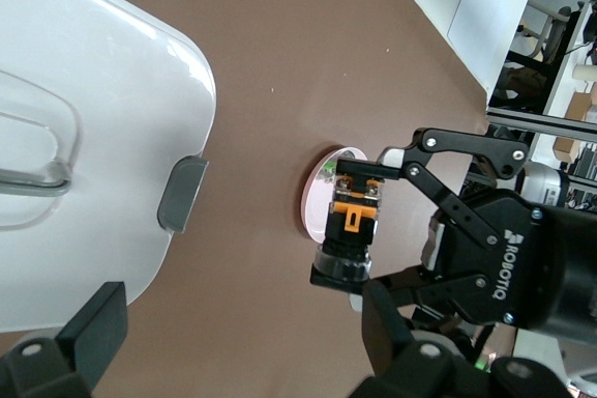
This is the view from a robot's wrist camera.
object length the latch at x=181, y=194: 2.5 inches
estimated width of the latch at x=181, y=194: 1.0 inches
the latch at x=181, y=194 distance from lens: 12.8 inches
